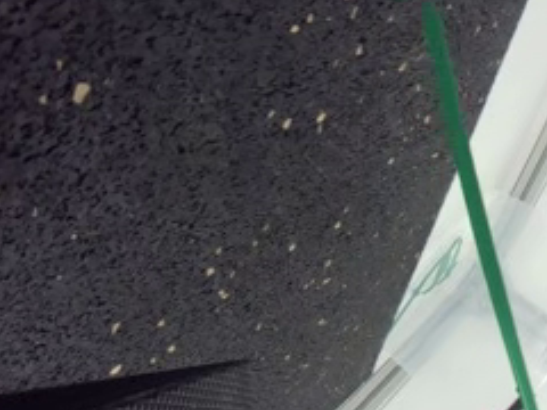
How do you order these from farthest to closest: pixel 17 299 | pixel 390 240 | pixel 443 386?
pixel 443 386
pixel 390 240
pixel 17 299

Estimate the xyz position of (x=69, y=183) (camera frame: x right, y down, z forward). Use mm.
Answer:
(-60, -7, 144)

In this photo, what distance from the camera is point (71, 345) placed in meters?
0.178

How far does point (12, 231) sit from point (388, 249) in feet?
1.005

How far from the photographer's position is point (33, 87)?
0.387ft

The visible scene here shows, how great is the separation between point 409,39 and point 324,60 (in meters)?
0.061

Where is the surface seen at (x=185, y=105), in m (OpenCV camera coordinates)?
(-0.029, -0.031, 0.162)

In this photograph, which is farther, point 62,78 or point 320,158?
point 320,158

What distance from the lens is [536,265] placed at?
0.538 metres

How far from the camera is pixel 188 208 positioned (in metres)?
0.191

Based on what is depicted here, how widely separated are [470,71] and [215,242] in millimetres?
207

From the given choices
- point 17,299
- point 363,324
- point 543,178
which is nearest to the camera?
point 17,299

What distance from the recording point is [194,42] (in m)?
0.150

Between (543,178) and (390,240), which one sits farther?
(543,178)

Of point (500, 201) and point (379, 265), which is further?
point (500, 201)

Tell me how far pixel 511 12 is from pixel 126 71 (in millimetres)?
272

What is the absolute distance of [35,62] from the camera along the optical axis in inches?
4.51

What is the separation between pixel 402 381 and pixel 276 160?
0.596 metres

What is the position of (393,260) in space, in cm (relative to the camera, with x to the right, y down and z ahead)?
(9.9, 4.6, 42.1)

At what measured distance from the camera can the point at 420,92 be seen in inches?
10.90

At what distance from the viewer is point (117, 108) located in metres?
0.142

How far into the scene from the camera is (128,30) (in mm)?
130

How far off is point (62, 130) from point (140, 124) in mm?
27
